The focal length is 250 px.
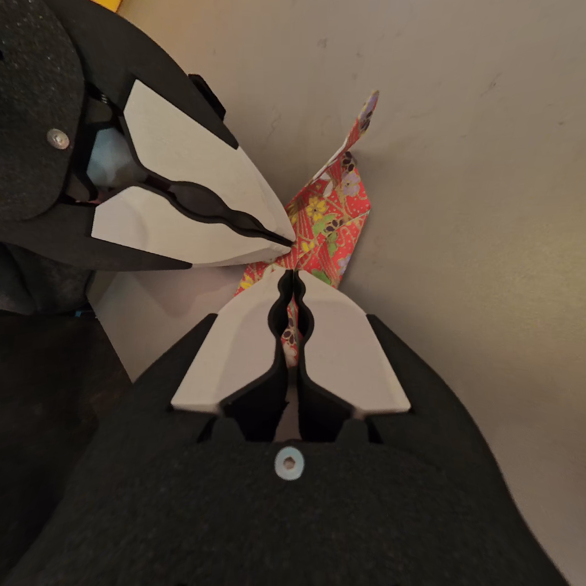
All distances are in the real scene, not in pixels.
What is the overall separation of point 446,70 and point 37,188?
18.5 centimetres

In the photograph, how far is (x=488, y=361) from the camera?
0.106 m

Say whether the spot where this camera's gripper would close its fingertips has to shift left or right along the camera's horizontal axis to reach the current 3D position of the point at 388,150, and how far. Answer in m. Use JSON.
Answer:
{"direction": "right", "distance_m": 0.051}

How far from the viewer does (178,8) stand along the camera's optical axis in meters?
0.212

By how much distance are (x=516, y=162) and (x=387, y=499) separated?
0.139 m

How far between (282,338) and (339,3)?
205mm

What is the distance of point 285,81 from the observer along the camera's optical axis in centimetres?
16.1

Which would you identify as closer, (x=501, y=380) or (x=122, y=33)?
(x=122, y=33)

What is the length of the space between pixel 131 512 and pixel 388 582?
0.140 feet

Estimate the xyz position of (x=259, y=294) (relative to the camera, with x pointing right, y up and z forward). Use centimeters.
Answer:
(-1.4, -0.1, 10.4)

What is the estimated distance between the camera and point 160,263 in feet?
0.379

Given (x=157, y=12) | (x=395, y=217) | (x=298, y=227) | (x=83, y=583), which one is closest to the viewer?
(x=83, y=583)

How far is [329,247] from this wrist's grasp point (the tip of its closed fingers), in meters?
0.026

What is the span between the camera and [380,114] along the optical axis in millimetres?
133

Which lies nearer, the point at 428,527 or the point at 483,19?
the point at 428,527

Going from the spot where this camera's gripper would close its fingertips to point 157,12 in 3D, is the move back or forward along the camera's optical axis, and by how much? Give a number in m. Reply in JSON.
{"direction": "forward", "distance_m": 0.082}

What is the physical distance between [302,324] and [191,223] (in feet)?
0.226

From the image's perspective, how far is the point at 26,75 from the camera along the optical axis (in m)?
0.077

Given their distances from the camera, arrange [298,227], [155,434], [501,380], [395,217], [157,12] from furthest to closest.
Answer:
[157,12] > [298,227] > [395,217] > [501,380] > [155,434]

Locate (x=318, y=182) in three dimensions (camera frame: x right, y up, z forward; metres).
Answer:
(0.015, 0.065, 0.144)

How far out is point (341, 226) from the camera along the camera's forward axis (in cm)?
13.7

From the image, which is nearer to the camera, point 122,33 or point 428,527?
point 428,527

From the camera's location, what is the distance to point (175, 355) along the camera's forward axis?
7.7 cm

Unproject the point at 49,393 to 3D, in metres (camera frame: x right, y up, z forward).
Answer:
(-0.231, -0.095, 0.234)

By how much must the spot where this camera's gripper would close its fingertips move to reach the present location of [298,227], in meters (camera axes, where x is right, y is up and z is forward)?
(0.004, 0.029, 0.006)

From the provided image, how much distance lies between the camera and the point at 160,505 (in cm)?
4.3
